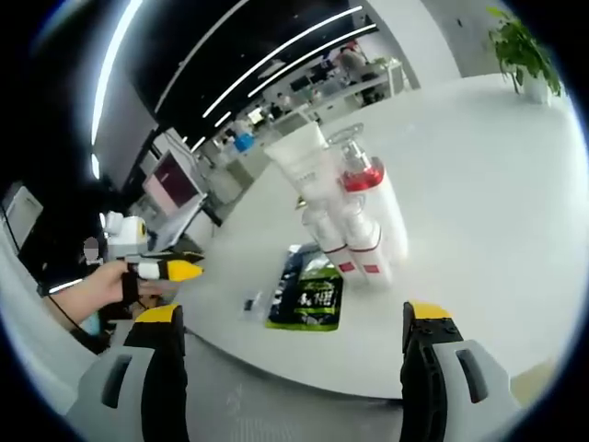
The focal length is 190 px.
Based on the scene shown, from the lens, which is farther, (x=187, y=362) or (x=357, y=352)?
(x=187, y=362)

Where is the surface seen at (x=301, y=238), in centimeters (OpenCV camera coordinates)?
(1.8, 3.2, 37.8)

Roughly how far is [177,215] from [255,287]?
1.997 feet

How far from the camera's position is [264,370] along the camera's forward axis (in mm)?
200

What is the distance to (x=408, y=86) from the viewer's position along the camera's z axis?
5.885 feet

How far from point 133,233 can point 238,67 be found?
15.016 feet

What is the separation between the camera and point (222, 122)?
4.134 m

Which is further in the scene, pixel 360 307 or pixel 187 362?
pixel 187 362

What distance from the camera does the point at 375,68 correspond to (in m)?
2.383

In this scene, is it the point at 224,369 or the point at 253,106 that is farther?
the point at 253,106

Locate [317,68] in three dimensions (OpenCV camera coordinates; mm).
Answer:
(597, -3523, 3448)

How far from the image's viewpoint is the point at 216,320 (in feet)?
1.093

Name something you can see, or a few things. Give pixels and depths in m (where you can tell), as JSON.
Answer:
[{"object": "red-collared pump bottle", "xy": [361, 180], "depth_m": 0.159}, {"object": "white table", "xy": [479, 184]}, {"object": "dark green sachet", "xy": [313, 299], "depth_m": 0.249}, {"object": "tall white tube", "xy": [299, 161], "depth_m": 0.181}]

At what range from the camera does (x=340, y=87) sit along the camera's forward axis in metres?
3.229

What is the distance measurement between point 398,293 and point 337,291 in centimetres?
8.0

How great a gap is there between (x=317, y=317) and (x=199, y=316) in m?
0.308

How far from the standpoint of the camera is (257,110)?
4111 millimetres

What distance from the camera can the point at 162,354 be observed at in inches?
2.02
